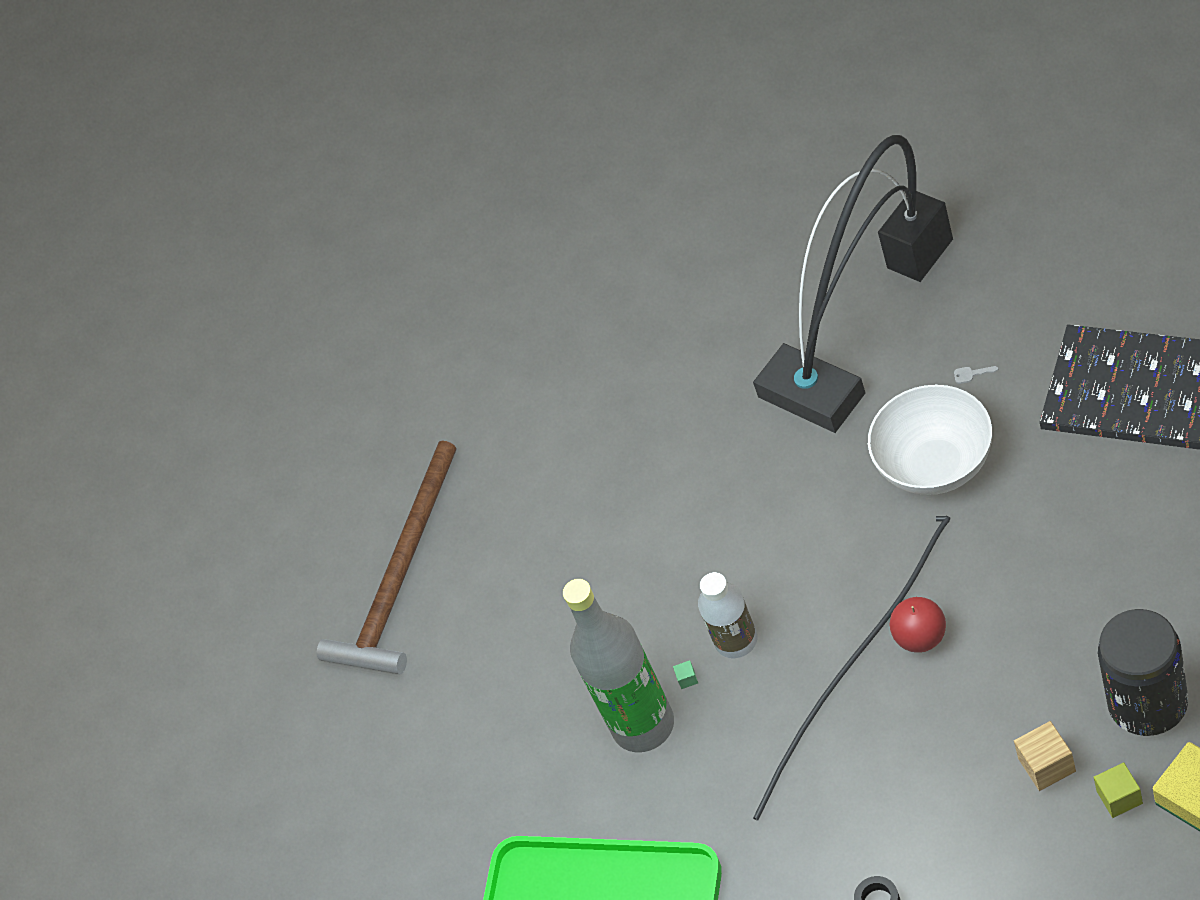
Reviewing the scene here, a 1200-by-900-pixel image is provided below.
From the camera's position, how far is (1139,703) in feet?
9.01

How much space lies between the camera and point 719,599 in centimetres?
291.4

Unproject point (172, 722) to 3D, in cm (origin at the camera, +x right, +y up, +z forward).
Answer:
(-52.6, -33.5, 314.9)

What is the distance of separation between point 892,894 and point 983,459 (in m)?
0.55

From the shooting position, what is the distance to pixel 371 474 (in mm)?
3289

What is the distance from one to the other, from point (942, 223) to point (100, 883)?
4.310 feet

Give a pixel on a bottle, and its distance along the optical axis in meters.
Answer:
[617,673], 2.816 meters

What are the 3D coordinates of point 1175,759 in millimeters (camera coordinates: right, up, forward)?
(618, -332, 2745)

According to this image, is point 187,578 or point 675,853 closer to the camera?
point 675,853

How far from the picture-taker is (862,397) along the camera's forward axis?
3161 mm

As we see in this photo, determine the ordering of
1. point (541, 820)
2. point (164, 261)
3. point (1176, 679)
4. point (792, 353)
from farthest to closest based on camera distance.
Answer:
point (164, 261) → point (792, 353) → point (541, 820) → point (1176, 679)

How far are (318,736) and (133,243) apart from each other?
0.90 m

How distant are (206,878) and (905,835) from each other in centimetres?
82.7

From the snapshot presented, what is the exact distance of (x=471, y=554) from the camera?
125.13 inches

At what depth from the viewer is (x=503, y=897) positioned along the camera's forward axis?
2895mm

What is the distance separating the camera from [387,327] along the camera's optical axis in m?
3.42

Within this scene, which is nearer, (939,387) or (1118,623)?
(1118,623)

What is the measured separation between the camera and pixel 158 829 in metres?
3.07
